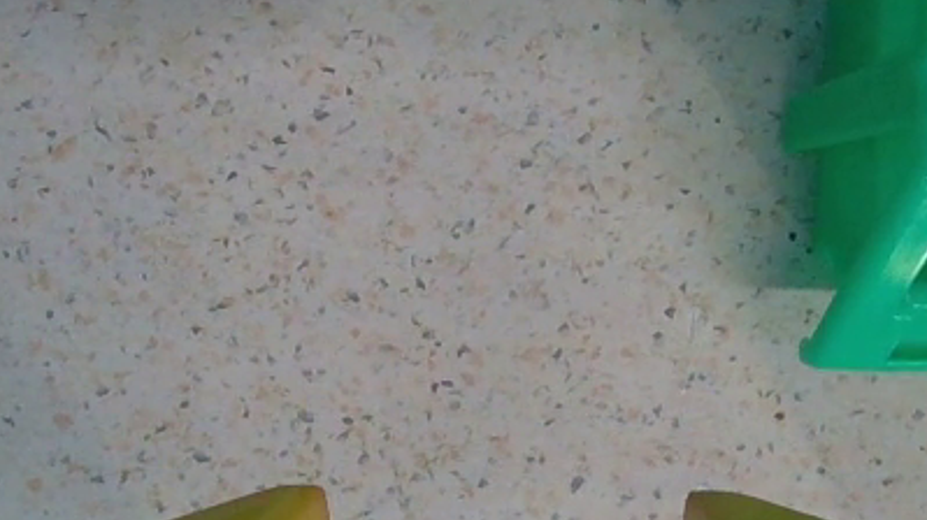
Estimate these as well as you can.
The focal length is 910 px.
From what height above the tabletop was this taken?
Roughly 22.9 centimeters
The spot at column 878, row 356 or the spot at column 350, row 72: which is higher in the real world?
The spot at column 878, row 356
